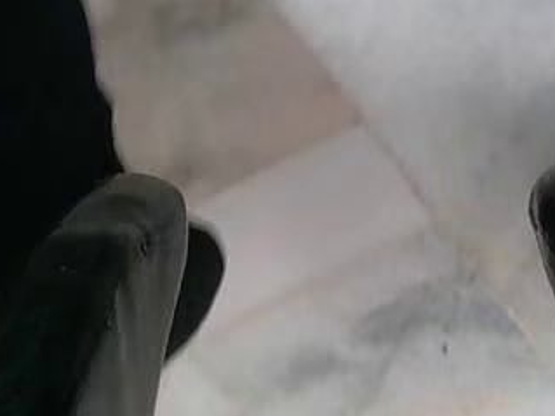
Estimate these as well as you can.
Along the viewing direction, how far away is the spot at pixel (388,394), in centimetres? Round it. 67 centimetres
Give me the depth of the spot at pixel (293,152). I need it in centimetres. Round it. 65 centimetres
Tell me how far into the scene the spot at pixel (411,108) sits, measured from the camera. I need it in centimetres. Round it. 61 centimetres
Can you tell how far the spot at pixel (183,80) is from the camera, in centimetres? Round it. 67 centimetres
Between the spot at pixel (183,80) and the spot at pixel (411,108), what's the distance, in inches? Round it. 9 inches
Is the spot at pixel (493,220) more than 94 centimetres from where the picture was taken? nope
